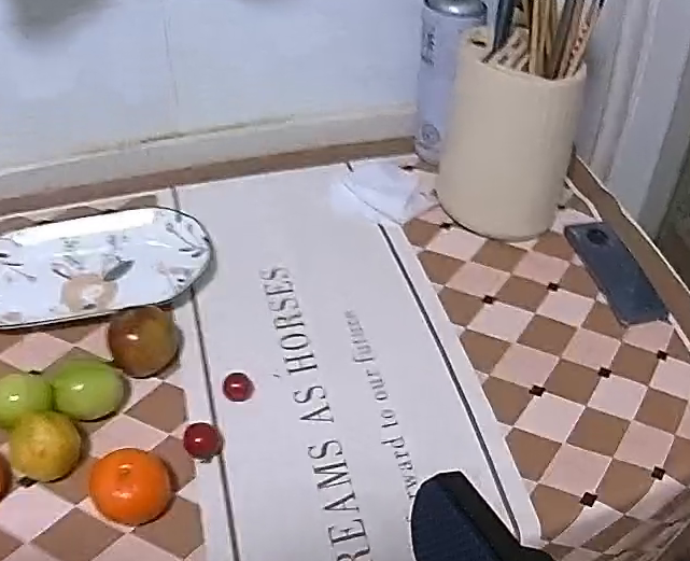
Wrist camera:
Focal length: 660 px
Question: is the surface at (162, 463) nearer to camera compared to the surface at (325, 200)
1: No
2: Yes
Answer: 2: Yes

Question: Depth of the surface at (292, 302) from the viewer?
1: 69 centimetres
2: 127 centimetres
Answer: 1: 69 centimetres

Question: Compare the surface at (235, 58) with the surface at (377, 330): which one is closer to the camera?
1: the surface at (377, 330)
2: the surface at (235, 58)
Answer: 1: the surface at (377, 330)

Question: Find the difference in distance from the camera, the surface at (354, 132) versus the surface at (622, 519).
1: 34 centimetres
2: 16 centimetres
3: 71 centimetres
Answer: 1: 34 centimetres

